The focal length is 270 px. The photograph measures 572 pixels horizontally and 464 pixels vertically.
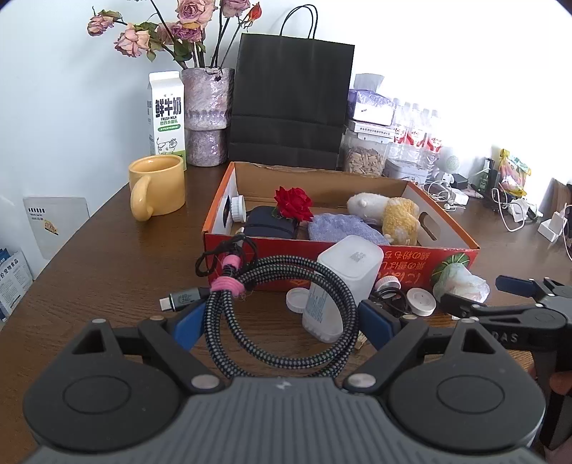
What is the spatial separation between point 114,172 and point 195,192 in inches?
17.69

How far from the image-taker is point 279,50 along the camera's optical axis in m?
0.473

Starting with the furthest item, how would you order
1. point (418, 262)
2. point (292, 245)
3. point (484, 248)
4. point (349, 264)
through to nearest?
point (484, 248), point (418, 262), point (292, 245), point (349, 264)

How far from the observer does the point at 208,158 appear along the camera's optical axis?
1.954 ft

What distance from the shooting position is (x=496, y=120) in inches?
24.08

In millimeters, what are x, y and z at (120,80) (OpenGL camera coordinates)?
(-466, 447, -553)

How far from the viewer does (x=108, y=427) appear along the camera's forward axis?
3.5 centimetres

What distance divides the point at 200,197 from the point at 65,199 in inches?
28.24

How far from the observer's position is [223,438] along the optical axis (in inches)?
1.57

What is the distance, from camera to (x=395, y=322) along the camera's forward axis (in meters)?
0.104

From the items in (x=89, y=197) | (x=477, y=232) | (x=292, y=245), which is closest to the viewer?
(x=292, y=245)

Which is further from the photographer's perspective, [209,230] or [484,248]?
[484,248]

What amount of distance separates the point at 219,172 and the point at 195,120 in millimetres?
135

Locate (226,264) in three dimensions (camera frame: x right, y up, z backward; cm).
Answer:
(-3.4, -1.5, -15.4)

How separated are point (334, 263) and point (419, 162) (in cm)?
61.1

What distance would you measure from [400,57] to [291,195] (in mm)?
558

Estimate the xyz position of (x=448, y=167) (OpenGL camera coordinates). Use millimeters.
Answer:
(479, 205, -651)

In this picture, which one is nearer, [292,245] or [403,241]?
[292,245]

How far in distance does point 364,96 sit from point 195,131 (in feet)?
1.249

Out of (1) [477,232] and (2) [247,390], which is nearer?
(2) [247,390]

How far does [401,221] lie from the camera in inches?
13.96

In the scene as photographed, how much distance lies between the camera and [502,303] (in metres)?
0.287

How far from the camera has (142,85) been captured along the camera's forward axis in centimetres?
57.0
